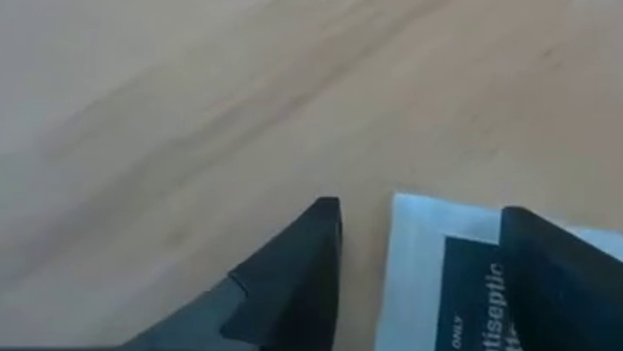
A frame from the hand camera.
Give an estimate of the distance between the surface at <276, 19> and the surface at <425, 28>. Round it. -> roughly 1 inch
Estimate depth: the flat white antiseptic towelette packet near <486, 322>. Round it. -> roughly 4 inches
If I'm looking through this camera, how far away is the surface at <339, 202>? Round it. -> roughly 4 inches
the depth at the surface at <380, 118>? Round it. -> roughly 4 inches
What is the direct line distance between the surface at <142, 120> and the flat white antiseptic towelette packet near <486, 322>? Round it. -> roughly 3 inches
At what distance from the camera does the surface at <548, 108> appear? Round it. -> roughly 4 inches
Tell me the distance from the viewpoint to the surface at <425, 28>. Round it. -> roughly 4 inches
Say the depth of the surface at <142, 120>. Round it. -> roughly 4 inches
